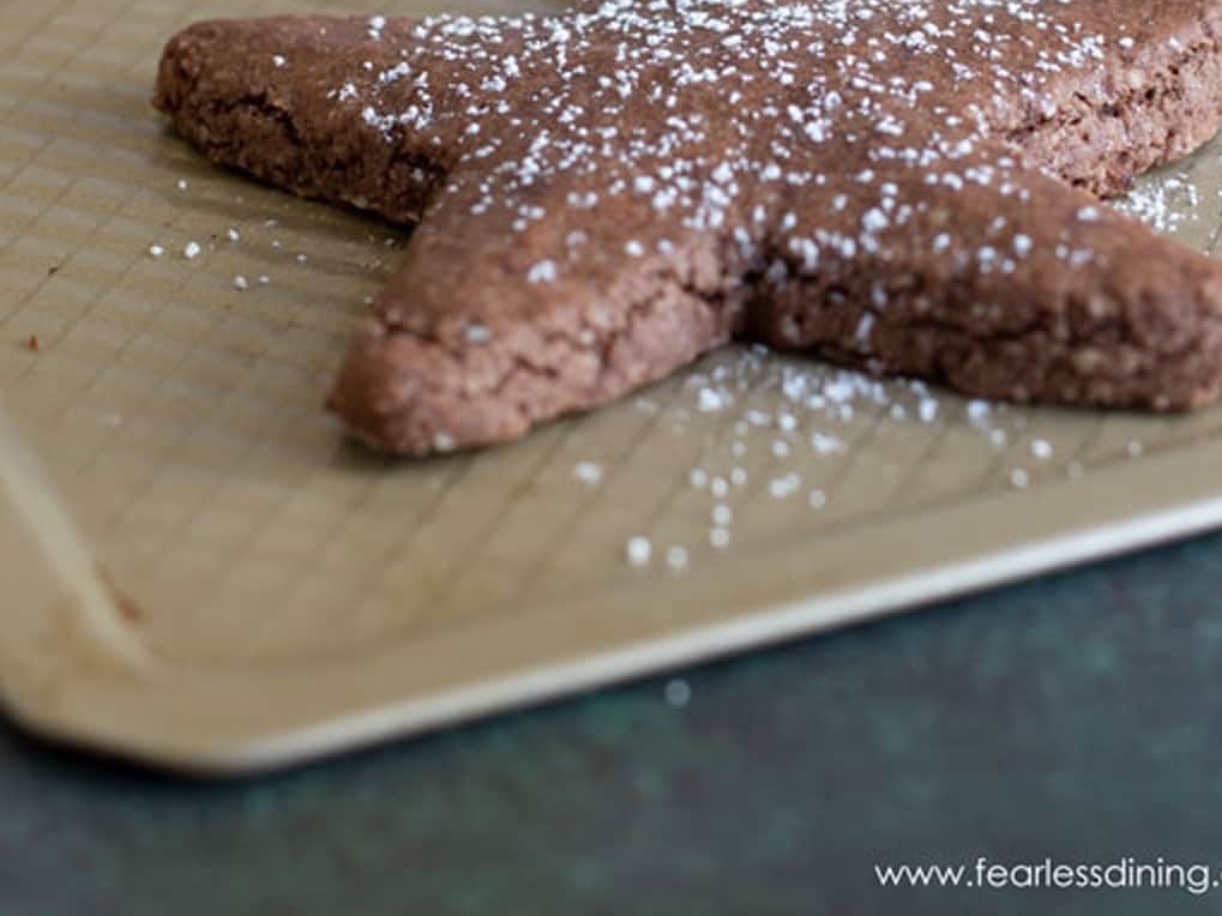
From this vantage point, how far off is the star-shaped cookie seen at column 753, row 179 in centimetres? Digits only. Answer: 31.6
distance camera the spot at column 675, row 315
Report lengths in centimetres. Digits only. Answer: 31.0
Judging from the image, how far is the spot at column 1048, row 74 from the star-shaped cookie seen at column 753, row 179 in centimetres? Digits only. Answer: 2.6
How far does the camera sit from the spot at column 1048, row 74 in centimetres? Digits only. Answer: 32.7
Would you say the spot at column 802, row 490 sits under 45 cm away from the camera? True or false? Answer: true
Estimate the real-world distance between the spot at column 675, row 315 and the spot at column 993, row 320. Report lengths in centimetres. Digits only. Answer: 2.3
Range to the spot at column 993, row 320 in centimetres? Digits only. Answer: 30.6
